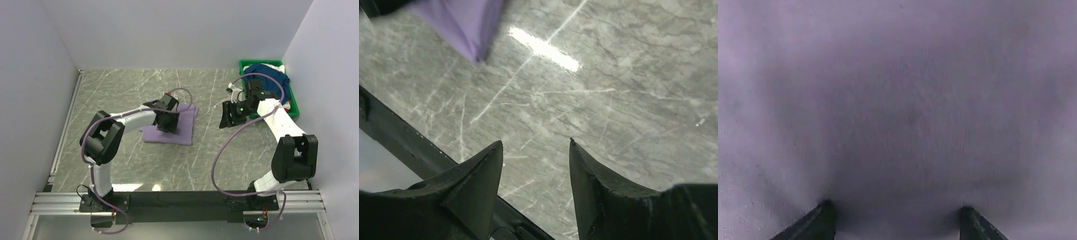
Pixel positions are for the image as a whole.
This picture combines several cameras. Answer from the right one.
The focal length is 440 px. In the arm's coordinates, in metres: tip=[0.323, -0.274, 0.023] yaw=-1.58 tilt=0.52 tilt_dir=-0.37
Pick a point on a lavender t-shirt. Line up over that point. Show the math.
Lavender t-shirt: at (893, 27)
Spot straight below the gripper: (891, 201)
Error right in the picture ≈ 0.001 m
Error up in the picture ≈ 0.060 m
Picture right, in the arm's axes = (cos(yaw), sin(yaw)) = (cos(-1.58), sin(-1.58)) = (-0.009, -1.000)
Picture up, in the arm's axes = (-sin(yaw), cos(yaw)) = (1.000, -0.009)
Move = error right × picture right + error up × picture up = 0.001 × (-0.009, -1.000) + 0.060 × (1.000, -0.009) = (0.060, -0.002) m
Goal = tip + move = (0.323, -0.274) + (0.060, -0.002) = (0.383, -0.276) m
Length of the move = √(0.060² + (-0.002)²) = 0.060 m
Lined up already (within 0.02 m)? 0.060 ≥ 0.02, so no
